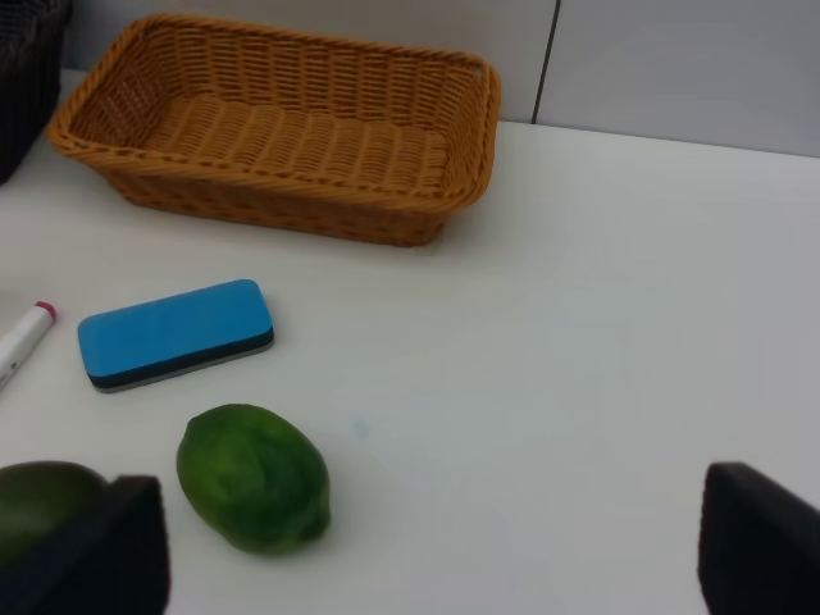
Align with the blue eraser: left or right? Answer: Left
Relative to the gripper, how far over to the left or right is the green fruit @ (x=254, y=479) (cm)? Answer: 7.5 centimeters left
Give me the fingertip distance to the marker. [cm] Answer: 41.9 centimeters
Quick check: fingertips to the green fruit @ (x=254, y=479), along the approach axis, how far (cm)? Answer: 20.1 centimeters
How far ahead of your fingertips is the blue eraser, counting only the way the gripper faces (cm)? Answer: 31.7 centimeters
